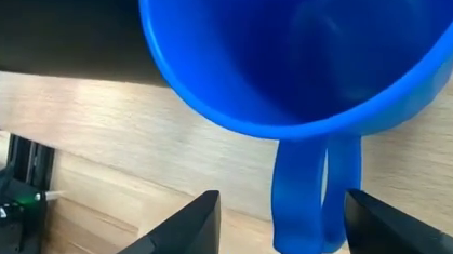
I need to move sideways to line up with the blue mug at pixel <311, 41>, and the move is 1.5 cm right.
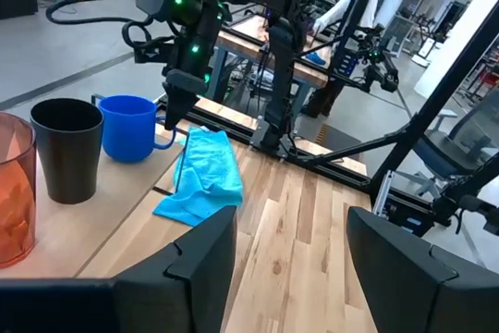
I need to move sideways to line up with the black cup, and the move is 25.1 cm left.
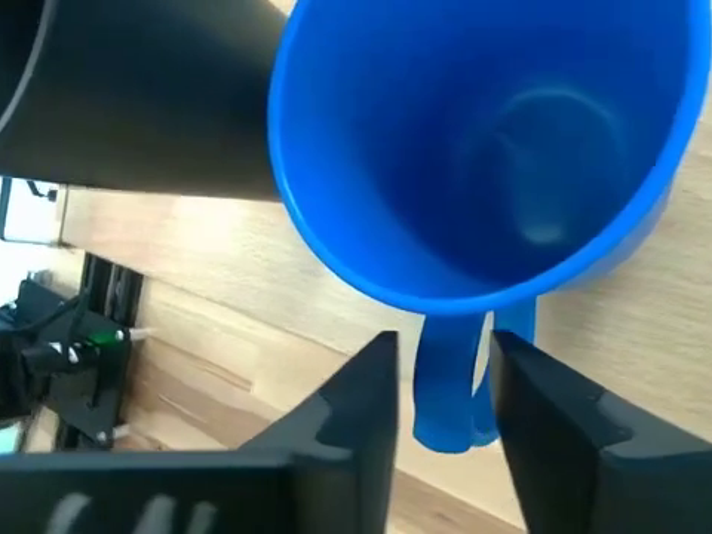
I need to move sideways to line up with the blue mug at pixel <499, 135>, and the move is 2.1 cm right.
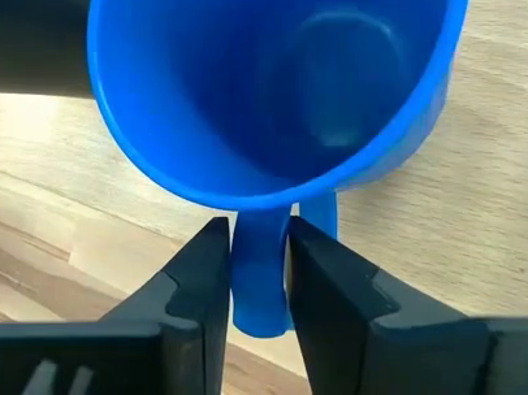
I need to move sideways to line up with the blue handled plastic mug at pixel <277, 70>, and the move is 1.1 cm right.
